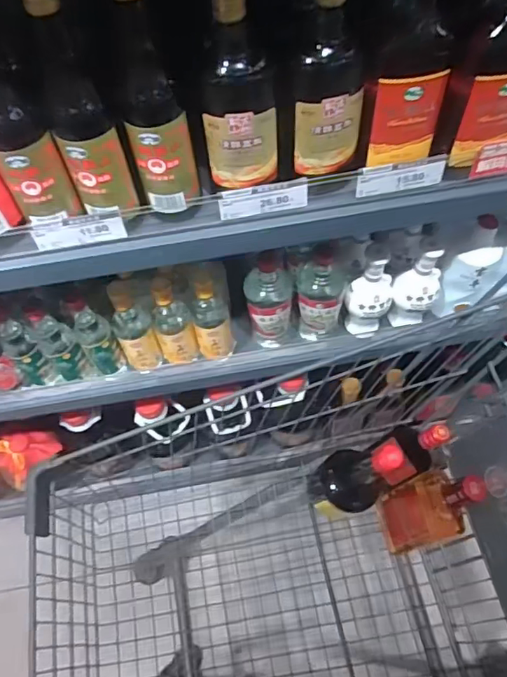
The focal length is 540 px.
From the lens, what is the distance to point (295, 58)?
51.0 centimetres

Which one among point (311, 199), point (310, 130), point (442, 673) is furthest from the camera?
point (442, 673)

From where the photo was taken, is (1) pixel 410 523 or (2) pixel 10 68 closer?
(2) pixel 10 68

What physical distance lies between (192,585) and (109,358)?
373mm

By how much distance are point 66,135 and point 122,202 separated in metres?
0.090

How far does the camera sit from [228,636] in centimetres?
78.7

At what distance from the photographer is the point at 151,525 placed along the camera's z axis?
0.845 m

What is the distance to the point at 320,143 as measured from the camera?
1.859 feet

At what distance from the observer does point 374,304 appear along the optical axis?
82.2cm

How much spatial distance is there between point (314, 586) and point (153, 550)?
0.826ft

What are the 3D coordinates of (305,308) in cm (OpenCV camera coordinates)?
(8.0, -4.7, 82.4)

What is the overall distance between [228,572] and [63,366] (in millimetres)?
410

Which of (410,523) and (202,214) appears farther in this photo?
(410,523)

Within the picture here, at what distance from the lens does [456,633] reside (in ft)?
2.509

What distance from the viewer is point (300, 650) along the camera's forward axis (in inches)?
30.43

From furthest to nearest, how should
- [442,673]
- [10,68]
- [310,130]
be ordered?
[442,673] > [310,130] > [10,68]

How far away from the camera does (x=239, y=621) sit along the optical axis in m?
0.797

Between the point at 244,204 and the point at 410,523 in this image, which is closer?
the point at 244,204

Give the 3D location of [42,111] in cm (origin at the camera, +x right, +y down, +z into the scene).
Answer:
(-19.5, -21.0, 49.4)

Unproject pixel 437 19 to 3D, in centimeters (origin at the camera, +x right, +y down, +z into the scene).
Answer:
(17.3, -30.0, 50.4)

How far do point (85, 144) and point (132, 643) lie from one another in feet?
2.192

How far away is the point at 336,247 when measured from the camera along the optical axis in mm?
885

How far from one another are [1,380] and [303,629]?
23.49 inches
